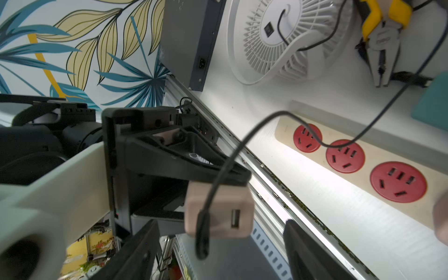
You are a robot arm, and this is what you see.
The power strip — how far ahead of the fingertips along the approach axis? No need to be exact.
That'd be 2 inches.
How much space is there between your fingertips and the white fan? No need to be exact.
8 inches from the fingertips.
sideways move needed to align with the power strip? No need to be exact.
Should be 7 inches to the right.
